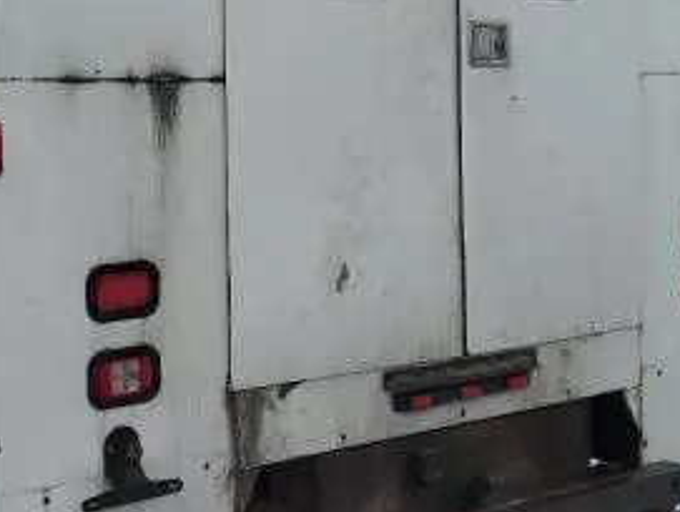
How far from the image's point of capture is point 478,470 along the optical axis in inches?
152

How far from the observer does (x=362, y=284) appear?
3459 millimetres

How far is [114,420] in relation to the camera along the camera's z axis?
3059 millimetres

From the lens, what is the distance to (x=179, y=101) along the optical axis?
3084 mm

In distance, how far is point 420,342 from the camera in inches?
142

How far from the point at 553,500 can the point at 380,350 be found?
2.44 ft

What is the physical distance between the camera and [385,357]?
139 inches

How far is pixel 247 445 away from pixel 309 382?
231 mm

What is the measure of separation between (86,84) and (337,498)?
1.30m

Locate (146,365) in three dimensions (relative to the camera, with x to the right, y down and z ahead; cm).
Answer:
(-45, 26, 309)

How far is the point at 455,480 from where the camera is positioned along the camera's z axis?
3817 mm

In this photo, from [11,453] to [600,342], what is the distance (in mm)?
1884

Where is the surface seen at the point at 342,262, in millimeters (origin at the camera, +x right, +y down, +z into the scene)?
(4, 15, 3416)

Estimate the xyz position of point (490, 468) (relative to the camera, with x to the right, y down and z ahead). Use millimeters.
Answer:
(425, 604, 3919)

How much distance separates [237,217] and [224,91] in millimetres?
306

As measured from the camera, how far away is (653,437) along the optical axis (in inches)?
167

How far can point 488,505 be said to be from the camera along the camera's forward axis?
12.7 ft

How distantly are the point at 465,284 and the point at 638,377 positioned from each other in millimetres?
790
